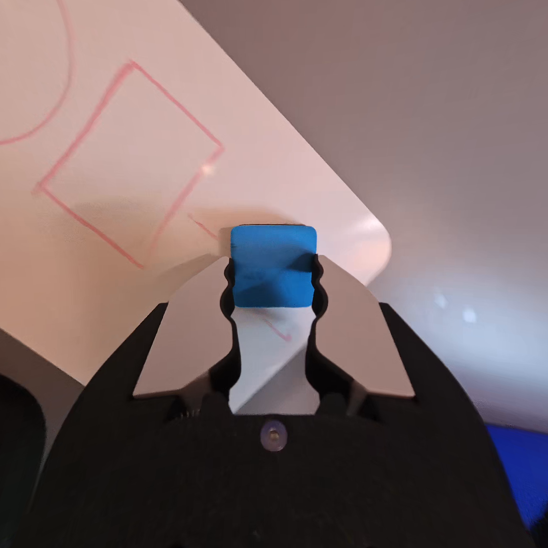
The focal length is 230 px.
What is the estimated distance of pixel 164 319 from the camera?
0.084 m

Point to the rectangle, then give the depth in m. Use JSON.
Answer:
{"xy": [130, 166], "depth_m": 0.142}

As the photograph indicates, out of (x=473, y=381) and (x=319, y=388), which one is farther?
(x=473, y=381)

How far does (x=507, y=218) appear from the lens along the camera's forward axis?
0.523ft

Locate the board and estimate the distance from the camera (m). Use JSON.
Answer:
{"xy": [148, 148], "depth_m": 0.141}

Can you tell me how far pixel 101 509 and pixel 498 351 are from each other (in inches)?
9.80

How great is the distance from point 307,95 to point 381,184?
2.83 inches

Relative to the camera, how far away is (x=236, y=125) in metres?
0.141

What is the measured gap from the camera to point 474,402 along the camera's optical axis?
0.615ft

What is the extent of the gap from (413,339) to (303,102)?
0.473 ft

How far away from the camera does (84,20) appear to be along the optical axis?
0.127 m

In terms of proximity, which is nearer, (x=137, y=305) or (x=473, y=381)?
(x=137, y=305)

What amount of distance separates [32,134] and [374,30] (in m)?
0.210

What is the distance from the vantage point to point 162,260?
0.507ft

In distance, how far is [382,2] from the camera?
13.2 centimetres

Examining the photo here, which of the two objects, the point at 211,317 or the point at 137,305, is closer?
the point at 211,317

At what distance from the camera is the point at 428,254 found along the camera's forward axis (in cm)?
16.2

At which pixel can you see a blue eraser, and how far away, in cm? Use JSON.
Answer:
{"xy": [273, 267], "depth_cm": 13.6}

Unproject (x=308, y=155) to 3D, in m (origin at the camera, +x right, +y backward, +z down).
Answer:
(0.022, -0.146, -0.075)

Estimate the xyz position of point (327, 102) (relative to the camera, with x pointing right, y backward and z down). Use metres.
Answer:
(0.033, -0.141, -0.105)
